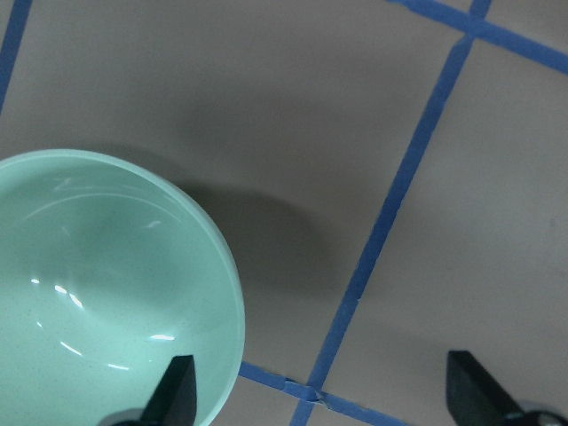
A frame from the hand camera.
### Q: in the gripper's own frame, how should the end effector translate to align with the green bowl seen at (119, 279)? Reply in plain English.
0.109 m to the left and 0.012 m up should do it.

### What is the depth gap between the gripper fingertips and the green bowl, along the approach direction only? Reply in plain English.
Around 0.077 m forward.

